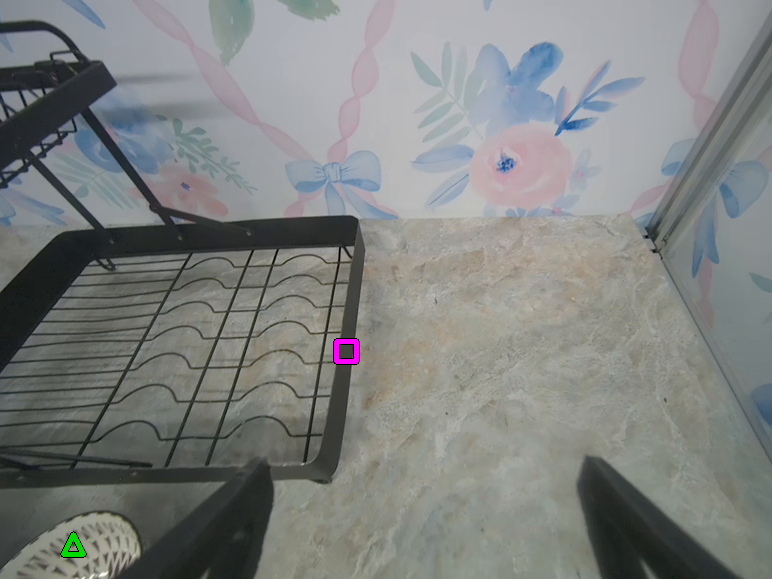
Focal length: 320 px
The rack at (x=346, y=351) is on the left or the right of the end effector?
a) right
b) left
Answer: b
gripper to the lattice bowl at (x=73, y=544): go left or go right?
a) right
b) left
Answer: b
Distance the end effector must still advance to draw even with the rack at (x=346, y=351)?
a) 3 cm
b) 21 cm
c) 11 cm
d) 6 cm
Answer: b
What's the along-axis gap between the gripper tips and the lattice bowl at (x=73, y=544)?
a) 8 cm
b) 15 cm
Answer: a
